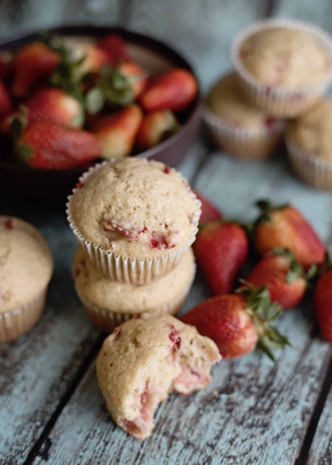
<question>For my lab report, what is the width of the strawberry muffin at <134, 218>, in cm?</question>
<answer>About 6.5 cm across.</answer>
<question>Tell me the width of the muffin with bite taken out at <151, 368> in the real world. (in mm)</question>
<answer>Looks like 58 mm.</answer>
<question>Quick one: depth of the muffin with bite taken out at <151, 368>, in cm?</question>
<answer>39.3 cm, roughly.</answer>
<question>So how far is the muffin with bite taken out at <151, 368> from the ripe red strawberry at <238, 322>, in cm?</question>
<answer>Looks like 5.3 cm.</answer>
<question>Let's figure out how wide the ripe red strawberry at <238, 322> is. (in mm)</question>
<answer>Somewhere near 35 mm.</answer>
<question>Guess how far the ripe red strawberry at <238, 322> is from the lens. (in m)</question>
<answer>That's 0.415 m.</answer>
